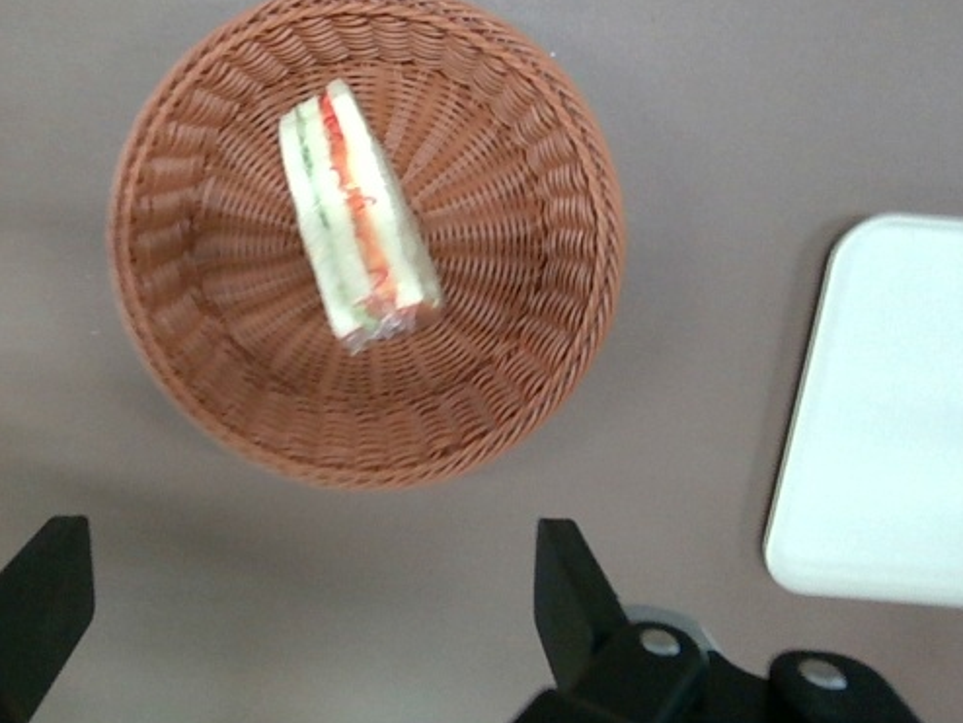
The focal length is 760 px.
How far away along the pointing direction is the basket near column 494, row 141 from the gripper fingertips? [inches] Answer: approximately 12.1 in
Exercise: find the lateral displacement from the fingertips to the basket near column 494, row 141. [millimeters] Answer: 85 mm right
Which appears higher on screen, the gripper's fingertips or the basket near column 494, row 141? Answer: the basket near column 494, row 141
